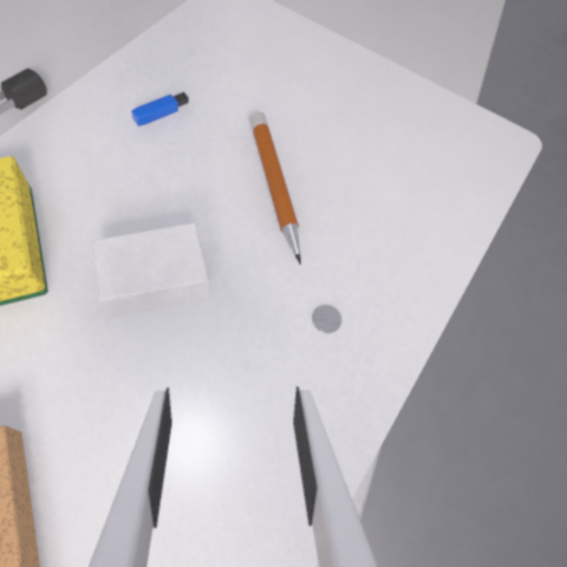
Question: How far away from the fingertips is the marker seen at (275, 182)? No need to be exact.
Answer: 9 in

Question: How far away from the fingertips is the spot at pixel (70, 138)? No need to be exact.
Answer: 12 in

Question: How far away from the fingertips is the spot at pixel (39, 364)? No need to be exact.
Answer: 7 in

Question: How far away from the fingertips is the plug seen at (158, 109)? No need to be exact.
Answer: 11 in

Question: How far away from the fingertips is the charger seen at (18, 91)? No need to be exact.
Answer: 13 in

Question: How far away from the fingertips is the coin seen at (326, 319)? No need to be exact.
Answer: 6 in

